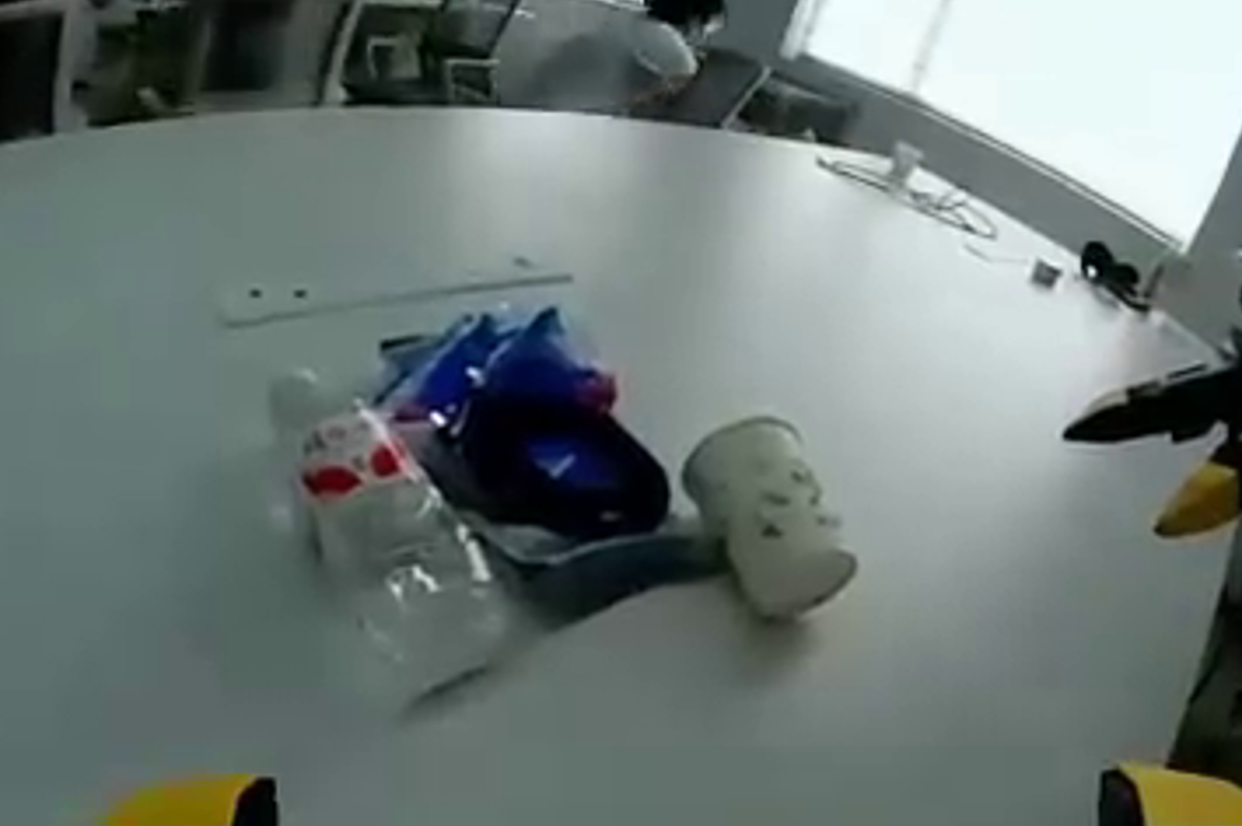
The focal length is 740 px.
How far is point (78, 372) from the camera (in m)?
0.332
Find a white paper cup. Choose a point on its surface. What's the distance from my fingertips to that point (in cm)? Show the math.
Where the fingertips would meet: at (673, 746), depth ≈ 12.4 cm
White paper cup: at (750, 481), depth ≈ 34.9 cm
Forward = object depth - fingertip depth = 34.9 - 12.4 = 22.5 cm
Right of the fingertips ≈ 3.2 cm
Down from the fingertips ≈ -4.1 cm
Total distance = sqrt(forward^2 + right^2 + down^2) = sqrt(22.5^2 + 3.2^2 + (-4.1)^2) = 23.1 cm
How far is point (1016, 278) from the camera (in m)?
1.176
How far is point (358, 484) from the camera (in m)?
0.269
